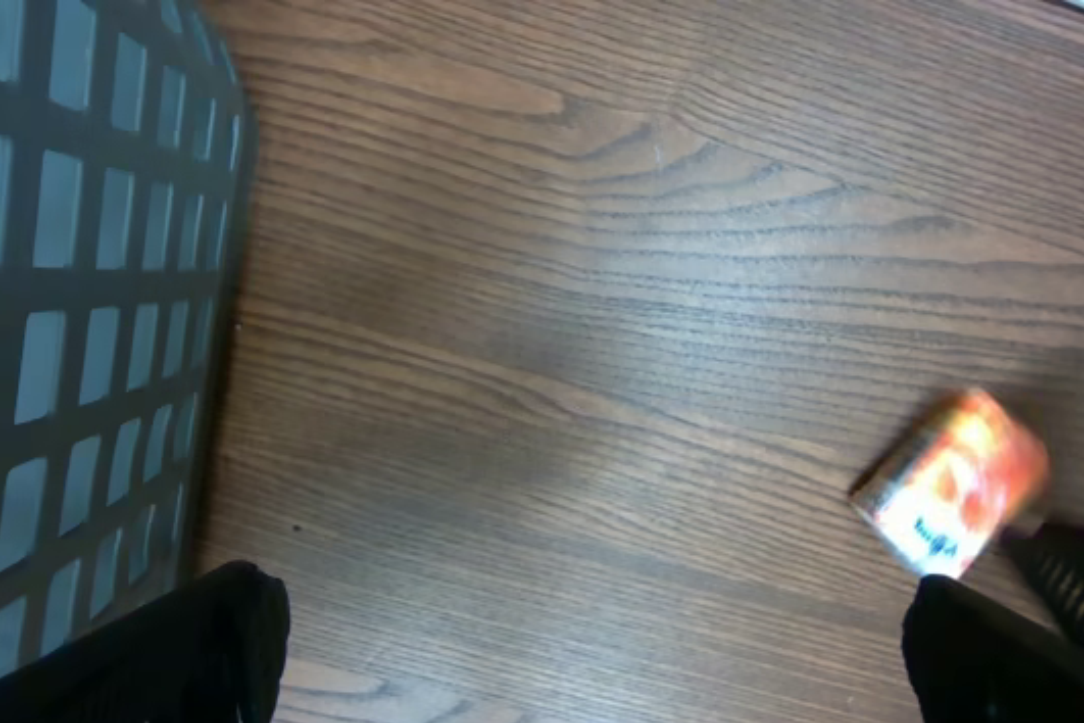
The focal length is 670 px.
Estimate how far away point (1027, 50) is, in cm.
29.9
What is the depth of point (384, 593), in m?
0.312
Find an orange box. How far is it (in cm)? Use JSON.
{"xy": [950, 487], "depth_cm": 29.8}
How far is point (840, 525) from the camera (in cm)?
32.0
